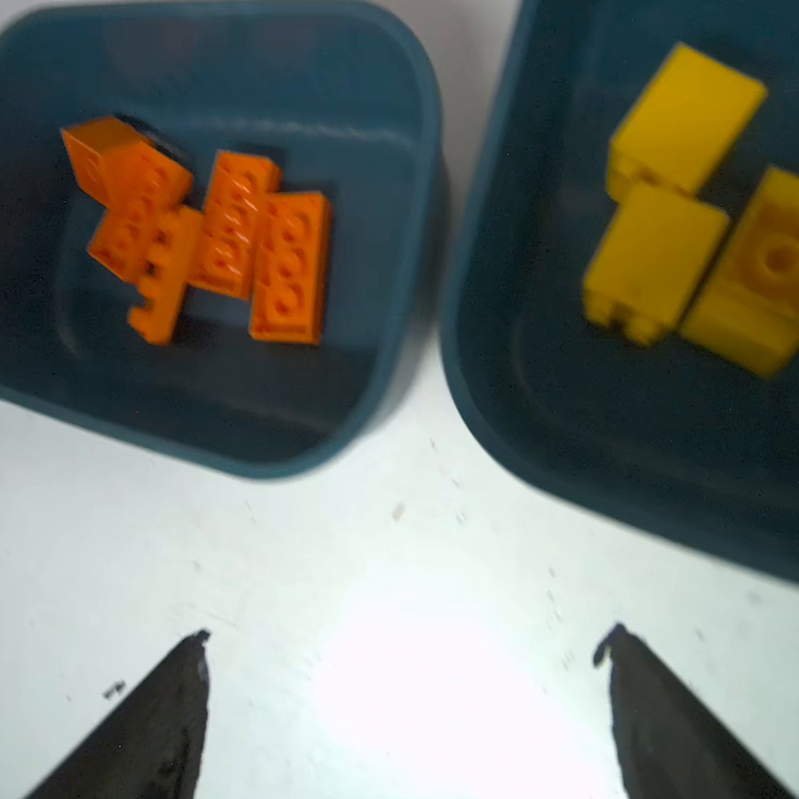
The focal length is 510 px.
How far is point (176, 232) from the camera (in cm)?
24.6
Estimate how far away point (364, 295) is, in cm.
23.8
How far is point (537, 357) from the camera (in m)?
0.21
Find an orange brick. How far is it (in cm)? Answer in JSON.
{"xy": [295, 239], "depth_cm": 24.0}
